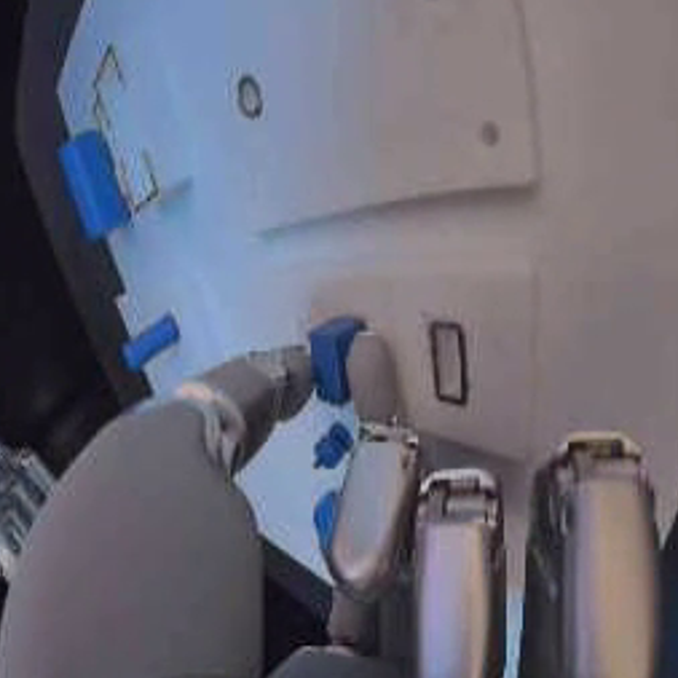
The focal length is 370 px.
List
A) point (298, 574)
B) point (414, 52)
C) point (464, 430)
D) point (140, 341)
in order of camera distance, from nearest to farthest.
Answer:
point (414, 52) → point (464, 430) → point (140, 341) → point (298, 574)

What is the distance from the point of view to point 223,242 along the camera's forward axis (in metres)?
0.17

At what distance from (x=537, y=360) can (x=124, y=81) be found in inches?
7.73

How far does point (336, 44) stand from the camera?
93mm

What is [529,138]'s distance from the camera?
0.246 ft

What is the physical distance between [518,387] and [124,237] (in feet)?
0.90

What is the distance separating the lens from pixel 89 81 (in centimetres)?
19.4

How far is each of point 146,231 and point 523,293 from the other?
0.23m

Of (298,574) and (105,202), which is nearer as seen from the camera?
(105,202)

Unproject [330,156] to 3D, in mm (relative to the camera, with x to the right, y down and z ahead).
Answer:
(-2, -45, 109)

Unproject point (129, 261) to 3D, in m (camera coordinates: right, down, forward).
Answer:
(-0.162, -0.056, 0.257)

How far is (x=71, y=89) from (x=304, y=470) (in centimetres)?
29.5

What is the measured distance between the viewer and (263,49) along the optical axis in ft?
0.35

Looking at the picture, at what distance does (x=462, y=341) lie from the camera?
10.4 cm

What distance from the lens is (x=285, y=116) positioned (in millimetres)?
113

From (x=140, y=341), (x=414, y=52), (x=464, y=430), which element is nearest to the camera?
(x=414, y=52)

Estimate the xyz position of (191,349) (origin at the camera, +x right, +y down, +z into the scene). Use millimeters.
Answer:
(-99, 3, 232)

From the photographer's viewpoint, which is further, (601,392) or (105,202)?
(105,202)

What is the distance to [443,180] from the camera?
91 mm

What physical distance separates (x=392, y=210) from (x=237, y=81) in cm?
6.8

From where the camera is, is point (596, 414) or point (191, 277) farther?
point (191, 277)

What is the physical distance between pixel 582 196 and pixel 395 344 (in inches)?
2.67

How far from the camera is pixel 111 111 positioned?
0.522 feet
